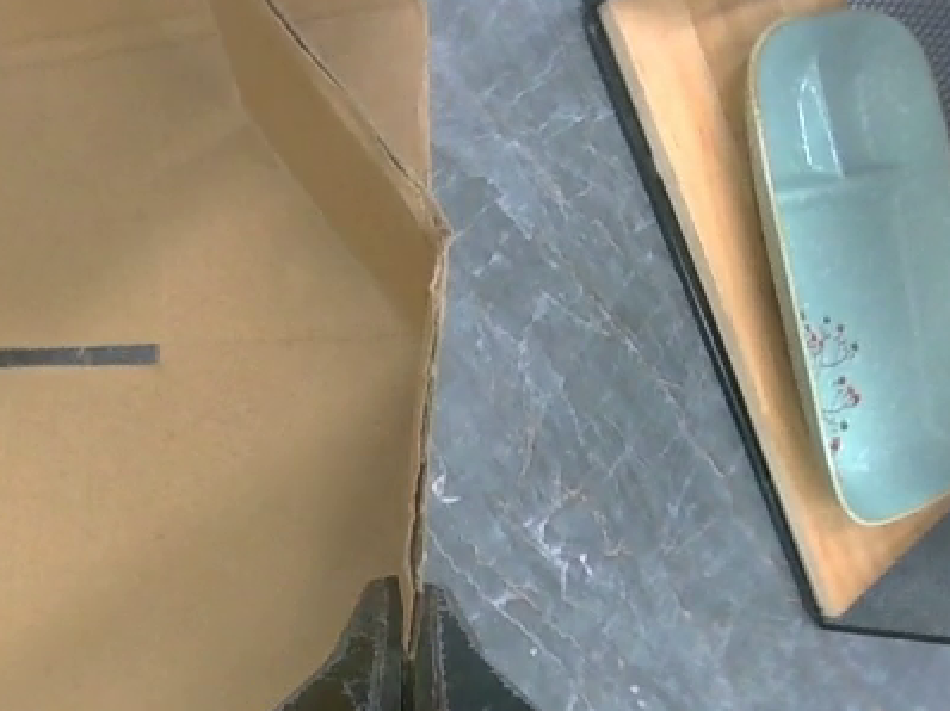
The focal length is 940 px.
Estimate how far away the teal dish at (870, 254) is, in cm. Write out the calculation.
Physical size ≈ 21.7 cm
Edges: (821, 15), (922, 506)
Apparent size = √((922 − 821)² + (506 − 15)²) = 501 px
Depth = focal length × physical size / apparent size = 940 × 21.7 / 501 = 40.7 cm
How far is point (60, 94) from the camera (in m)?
0.19
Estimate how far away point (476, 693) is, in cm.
9.9
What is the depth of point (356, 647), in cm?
11.4
